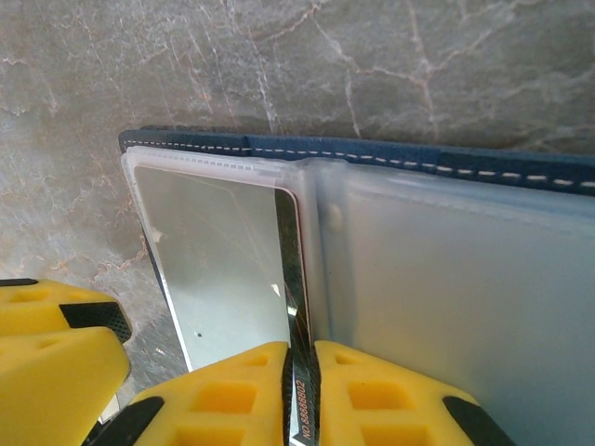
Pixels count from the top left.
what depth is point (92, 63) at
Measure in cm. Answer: I'd estimate 11.6 cm.
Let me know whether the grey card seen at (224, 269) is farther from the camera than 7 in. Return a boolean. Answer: false
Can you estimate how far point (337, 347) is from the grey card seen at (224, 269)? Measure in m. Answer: About 0.036 m, straight-line.
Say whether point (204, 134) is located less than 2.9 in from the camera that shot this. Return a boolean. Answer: false
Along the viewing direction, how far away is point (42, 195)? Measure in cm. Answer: Approximately 19.9 cm.
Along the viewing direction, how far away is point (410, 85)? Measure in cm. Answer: Roughly 6.0 cm from the viewpoint.
